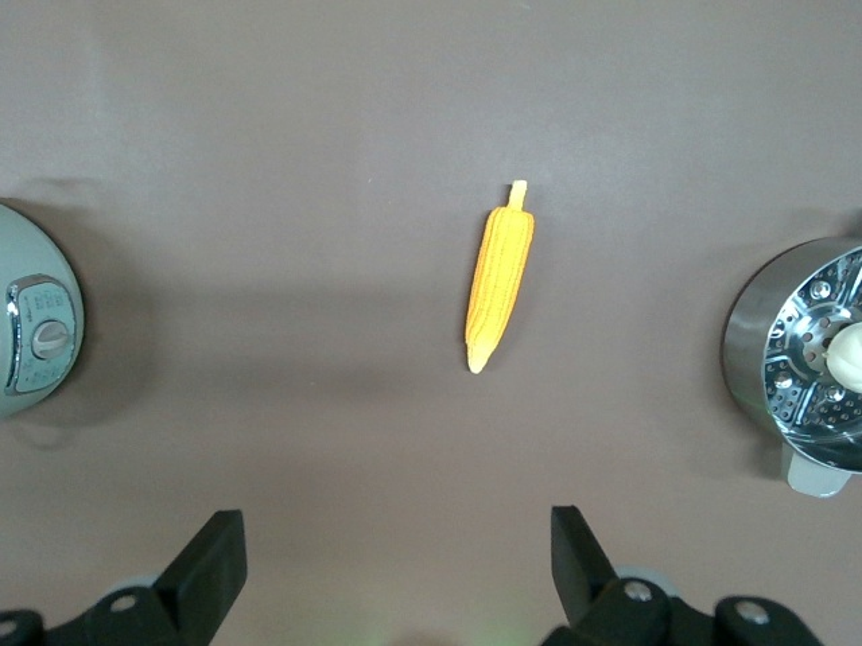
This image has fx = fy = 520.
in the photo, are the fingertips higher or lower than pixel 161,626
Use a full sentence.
The fingertips are higher in the photo.
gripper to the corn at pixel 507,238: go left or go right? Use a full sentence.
To reach the corn at pixel 507,238, the hand has to go right.
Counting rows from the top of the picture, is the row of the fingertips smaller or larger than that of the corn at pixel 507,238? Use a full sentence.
The row number is larger for the fingertips.
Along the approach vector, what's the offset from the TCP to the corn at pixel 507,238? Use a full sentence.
Along where the gripper points, the separation between its tips and the corn at pixel 507,238 is 0.376 m.
